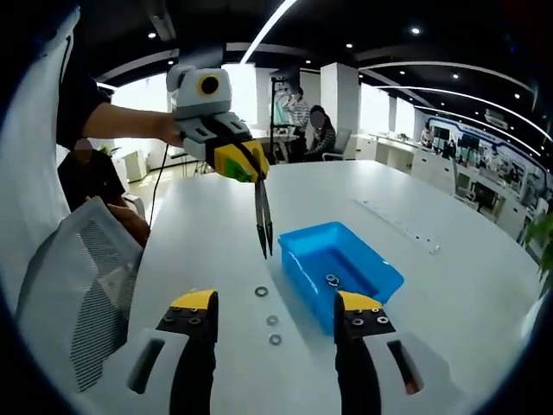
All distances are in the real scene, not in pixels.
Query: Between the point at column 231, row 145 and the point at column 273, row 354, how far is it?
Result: 23.0 cm
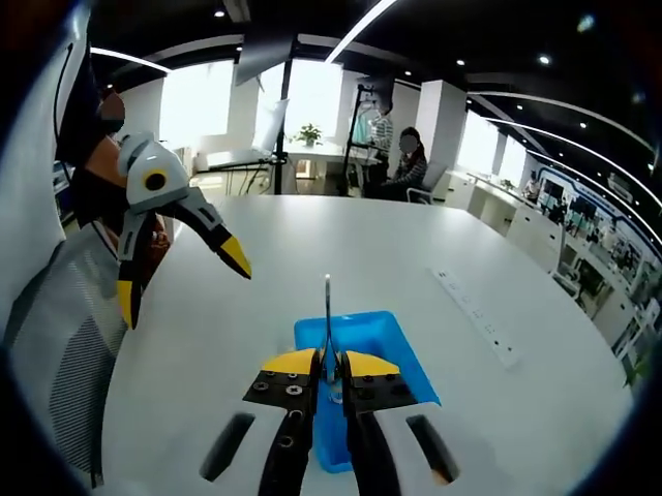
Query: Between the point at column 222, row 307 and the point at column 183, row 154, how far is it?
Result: 409.0 cm
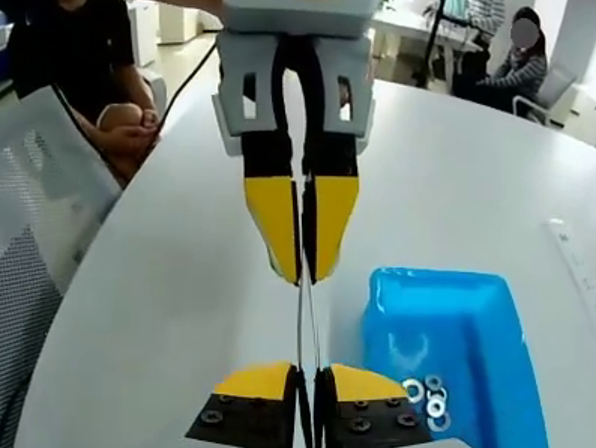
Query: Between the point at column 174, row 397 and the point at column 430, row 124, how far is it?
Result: 57.2 cm
